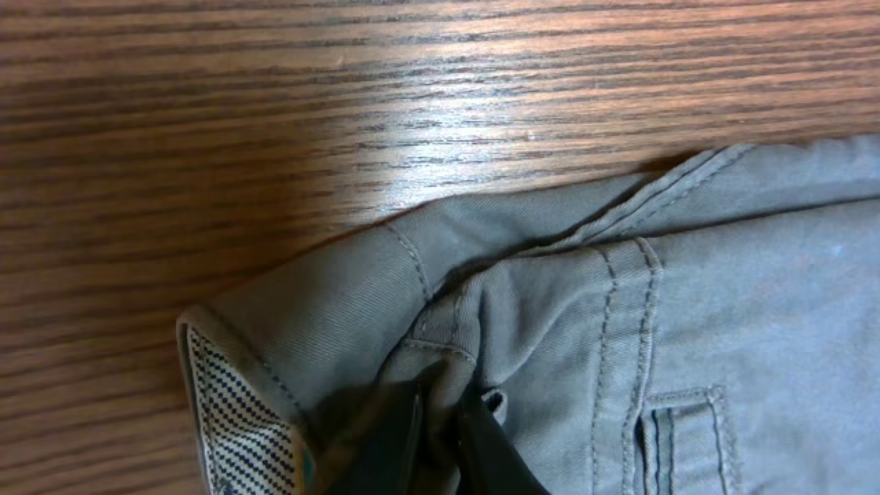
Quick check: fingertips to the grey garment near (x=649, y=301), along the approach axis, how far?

Approx. 20 mm.

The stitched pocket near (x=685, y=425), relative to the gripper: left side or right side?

Right.

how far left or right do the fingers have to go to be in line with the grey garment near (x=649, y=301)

51 mm to the right.

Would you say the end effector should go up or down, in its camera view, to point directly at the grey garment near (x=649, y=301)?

Up.

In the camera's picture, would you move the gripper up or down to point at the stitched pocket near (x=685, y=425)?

Down.

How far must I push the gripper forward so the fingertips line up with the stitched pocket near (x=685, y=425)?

Approx. 14 mm.

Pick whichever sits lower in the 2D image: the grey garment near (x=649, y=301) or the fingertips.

The fingertips.

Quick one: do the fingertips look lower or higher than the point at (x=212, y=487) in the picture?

Higher.

